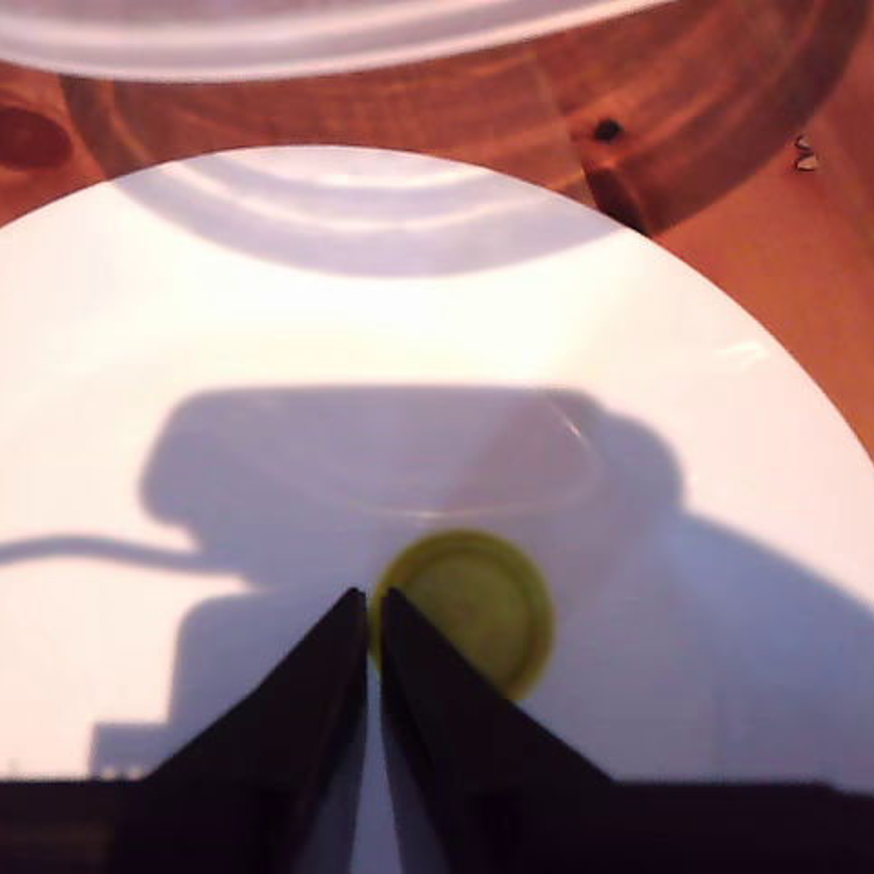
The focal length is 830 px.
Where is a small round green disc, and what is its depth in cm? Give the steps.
Pixel: (467, 610)
Opposite edges: (379, 581), (554, 633)
Size in pixels = sqrt((554 - 379)^2 + (633 - 581)^2) = 183 px
Physical size ≈ 3.1 cm
Distance from the camera = focal length * physical size / size in pixels = 830 * 3.1 / 183 = 14.1 cm
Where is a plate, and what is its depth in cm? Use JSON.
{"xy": [39, 456], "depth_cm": 15.6}
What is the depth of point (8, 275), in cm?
15.9
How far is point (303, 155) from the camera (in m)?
0.162
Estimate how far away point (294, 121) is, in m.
0.188
